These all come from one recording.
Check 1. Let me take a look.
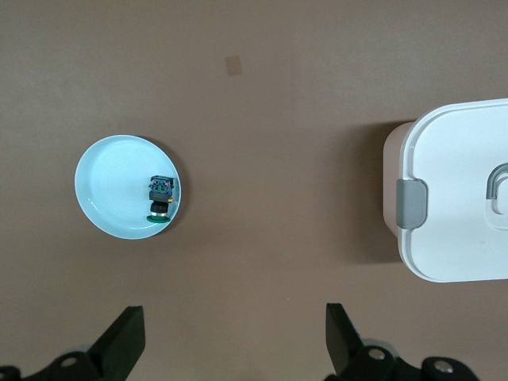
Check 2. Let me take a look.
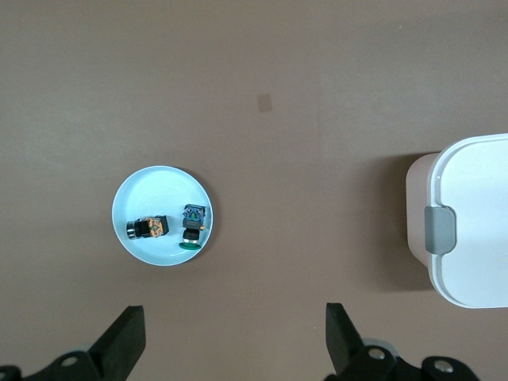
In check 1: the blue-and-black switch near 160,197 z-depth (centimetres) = 51.9
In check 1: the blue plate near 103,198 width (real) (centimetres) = 18.5
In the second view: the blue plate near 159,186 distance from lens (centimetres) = 56.5
